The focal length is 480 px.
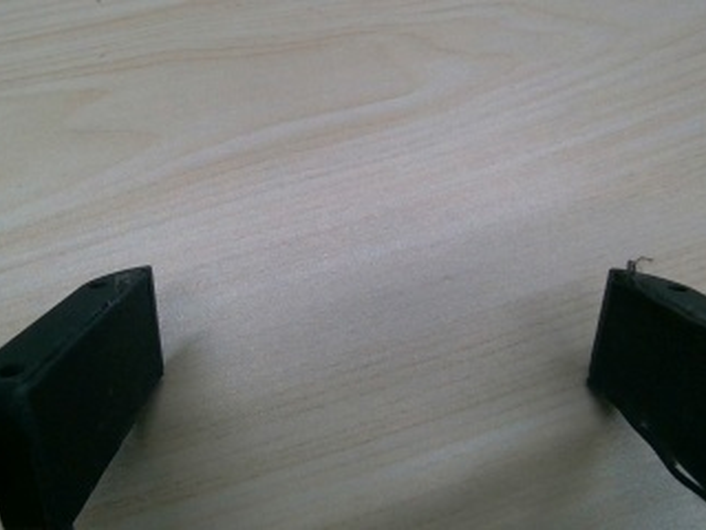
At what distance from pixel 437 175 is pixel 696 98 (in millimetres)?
79

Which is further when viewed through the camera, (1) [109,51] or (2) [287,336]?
(1) [109,51]

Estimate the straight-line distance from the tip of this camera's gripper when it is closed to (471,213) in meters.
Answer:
0.03

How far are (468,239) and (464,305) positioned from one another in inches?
0.65

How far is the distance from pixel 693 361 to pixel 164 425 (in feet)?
0.28

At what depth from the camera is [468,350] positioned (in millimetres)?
97

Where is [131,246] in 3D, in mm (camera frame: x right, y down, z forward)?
(-50, -4, 106)

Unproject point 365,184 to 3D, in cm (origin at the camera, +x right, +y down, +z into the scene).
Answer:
(0.3, -2.0, 11.6)

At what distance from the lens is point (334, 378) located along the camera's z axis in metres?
0.09

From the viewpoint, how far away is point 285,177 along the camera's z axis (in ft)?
0.38

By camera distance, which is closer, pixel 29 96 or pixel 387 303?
pixel 387 303

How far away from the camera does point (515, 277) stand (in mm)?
106

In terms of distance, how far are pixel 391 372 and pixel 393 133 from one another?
63 mm

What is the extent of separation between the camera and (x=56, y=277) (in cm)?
10.2

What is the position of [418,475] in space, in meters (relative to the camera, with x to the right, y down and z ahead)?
(0.012, 0.038, 0.086)

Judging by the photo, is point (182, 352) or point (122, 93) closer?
point (182, 352)

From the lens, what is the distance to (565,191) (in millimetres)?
117

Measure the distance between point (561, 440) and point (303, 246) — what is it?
6.4 cm

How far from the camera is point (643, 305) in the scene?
7.7 centimetres

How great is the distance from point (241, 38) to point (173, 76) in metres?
0.02

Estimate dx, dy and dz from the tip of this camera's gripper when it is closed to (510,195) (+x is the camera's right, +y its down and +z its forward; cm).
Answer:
(3.2, -2.3, 0.3)

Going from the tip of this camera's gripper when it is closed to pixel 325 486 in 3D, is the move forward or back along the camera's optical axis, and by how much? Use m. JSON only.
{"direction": "back", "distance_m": 0.028}

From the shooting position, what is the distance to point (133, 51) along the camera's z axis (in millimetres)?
135

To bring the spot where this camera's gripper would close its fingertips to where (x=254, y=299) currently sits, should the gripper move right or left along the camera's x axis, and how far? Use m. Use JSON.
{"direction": "left", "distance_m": 0.026}

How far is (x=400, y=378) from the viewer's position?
94 mm
